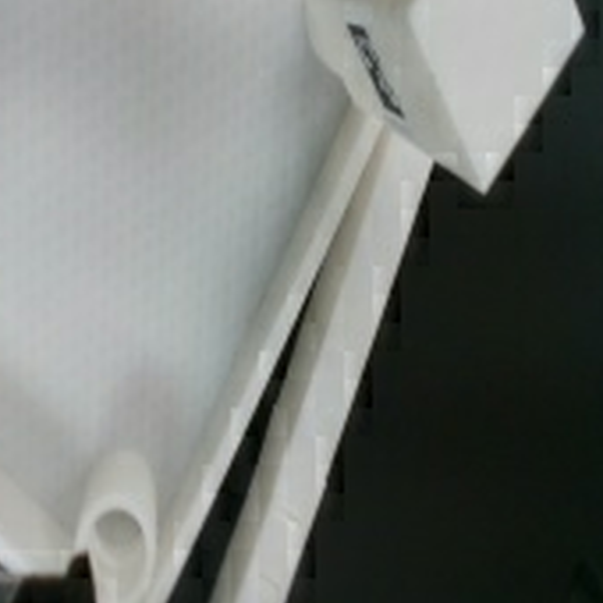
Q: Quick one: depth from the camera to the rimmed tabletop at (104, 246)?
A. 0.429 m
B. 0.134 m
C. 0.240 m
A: C
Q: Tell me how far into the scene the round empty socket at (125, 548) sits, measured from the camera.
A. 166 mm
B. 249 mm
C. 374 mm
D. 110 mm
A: B
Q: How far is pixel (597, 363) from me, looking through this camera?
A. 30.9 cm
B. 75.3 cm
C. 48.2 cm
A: A
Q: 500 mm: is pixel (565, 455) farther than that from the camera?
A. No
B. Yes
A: A
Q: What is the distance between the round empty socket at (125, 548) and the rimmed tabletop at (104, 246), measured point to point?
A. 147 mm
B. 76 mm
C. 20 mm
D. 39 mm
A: B
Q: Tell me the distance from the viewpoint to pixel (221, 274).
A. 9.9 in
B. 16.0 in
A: A
